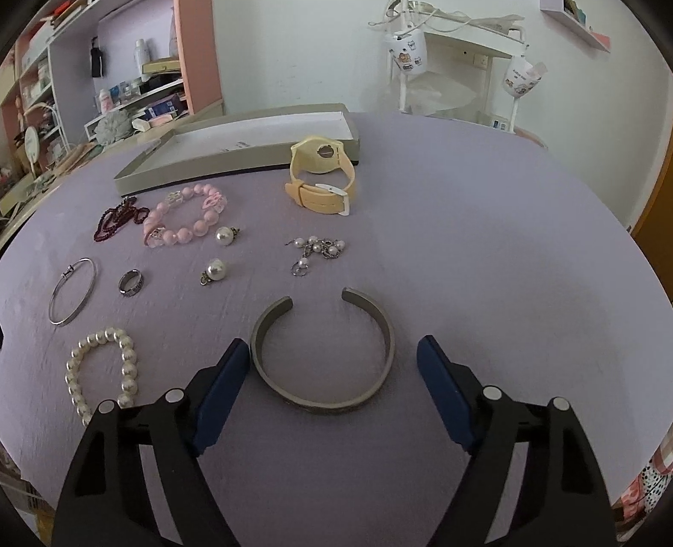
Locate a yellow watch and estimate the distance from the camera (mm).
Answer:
(324,174), 234 mm

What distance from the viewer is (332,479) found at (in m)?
0.081

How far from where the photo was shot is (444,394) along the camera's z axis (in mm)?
81

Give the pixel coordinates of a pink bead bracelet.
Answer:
(185, 217)

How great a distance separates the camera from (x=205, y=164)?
0.742 ft

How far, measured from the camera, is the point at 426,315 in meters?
0.133

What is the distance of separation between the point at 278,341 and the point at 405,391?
0.064m

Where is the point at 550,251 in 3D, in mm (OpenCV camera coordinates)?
(182, -18, 170)

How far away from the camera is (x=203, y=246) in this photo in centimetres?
17.0

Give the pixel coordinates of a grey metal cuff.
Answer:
(324, 358)

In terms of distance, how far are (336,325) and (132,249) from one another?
0.181 metres

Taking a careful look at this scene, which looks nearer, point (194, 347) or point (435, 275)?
point (194, 347)

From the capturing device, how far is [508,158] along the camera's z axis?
30.3 centimetres

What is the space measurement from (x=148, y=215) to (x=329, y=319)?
206 mm

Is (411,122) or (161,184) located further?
(411,122)

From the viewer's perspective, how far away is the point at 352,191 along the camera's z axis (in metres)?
0.186

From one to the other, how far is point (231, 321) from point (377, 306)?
0.250 ft

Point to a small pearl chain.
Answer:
(317, 251)

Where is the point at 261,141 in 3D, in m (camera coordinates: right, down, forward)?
(-0.096, -0.170, 0.301)

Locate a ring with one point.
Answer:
(131,283)

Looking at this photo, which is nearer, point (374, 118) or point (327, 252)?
point (327, 252)

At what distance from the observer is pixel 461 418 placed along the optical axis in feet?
0.218
